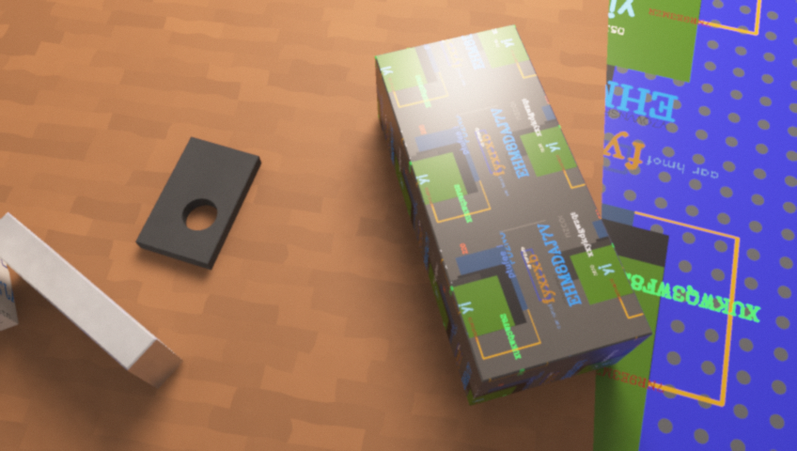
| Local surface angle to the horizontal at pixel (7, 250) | 0° |
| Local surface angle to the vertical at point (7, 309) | 0° |
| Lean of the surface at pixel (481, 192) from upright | 90° |
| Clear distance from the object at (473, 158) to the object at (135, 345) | 15.2 centimetres |
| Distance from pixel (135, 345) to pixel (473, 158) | 20.4 centimetres |
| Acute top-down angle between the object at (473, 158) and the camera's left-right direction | 74° |
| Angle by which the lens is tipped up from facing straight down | 25° |
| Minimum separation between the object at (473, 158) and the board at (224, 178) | 8.3 centimetres |
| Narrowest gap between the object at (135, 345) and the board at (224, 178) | 3.4 centimetres |
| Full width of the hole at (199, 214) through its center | 2.2 centimetres |
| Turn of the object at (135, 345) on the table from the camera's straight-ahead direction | 52° |
